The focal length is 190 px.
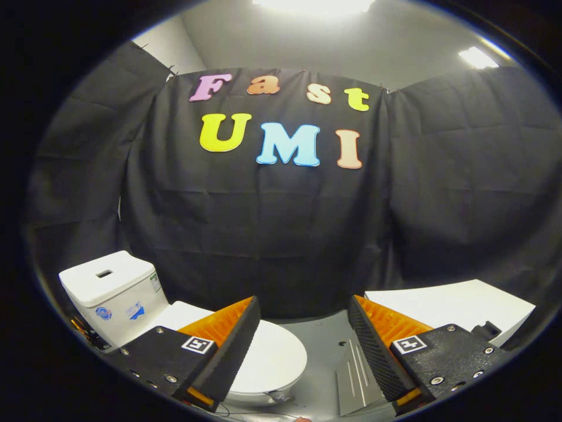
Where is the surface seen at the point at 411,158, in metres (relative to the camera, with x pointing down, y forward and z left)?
(-0.365, 0.889, -0.743)

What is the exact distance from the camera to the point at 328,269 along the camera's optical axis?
3.805ft

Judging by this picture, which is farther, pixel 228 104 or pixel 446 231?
pixel 228 104

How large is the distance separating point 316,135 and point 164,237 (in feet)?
4.08

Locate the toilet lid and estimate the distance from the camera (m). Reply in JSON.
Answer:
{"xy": [273, 358], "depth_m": 0.324}

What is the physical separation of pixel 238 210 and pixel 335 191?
603 mm

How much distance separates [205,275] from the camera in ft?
3.58

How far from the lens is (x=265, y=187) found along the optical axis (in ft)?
3.71

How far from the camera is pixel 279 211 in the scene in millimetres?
1130

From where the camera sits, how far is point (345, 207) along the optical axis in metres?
1.16

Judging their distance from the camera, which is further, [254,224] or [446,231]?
[254,224]

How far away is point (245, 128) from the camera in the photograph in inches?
45.19

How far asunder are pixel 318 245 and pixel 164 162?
1.19 metres

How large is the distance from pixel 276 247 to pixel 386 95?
5.439ft

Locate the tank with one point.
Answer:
(109, 287)

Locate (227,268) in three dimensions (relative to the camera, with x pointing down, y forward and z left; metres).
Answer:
(0.397, 1.100, 0.338)

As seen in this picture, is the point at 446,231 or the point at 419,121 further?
the point at 419,121

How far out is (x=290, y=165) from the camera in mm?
1147

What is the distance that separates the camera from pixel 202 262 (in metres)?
1.09
